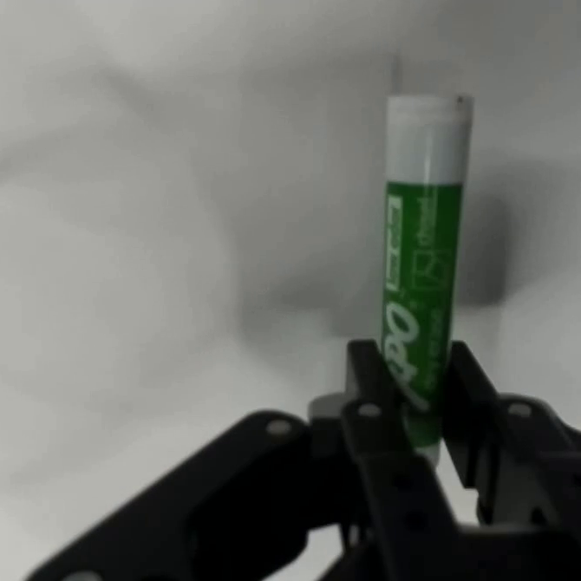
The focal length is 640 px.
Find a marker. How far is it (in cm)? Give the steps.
Position in the image: (423, 244)
Opposite edges: (383, 278), (454, 282)
Size in pixels = √((454 - 383)² + (282 - 278)²) = 71 px
True size ≈ 1.6 cm
Distance = focal length × true size / size in pixels = 640 × 1.6 / 71 = 14.4 cm
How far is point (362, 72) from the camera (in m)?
0.17
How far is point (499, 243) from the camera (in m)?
0.18
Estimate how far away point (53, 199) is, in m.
0.18
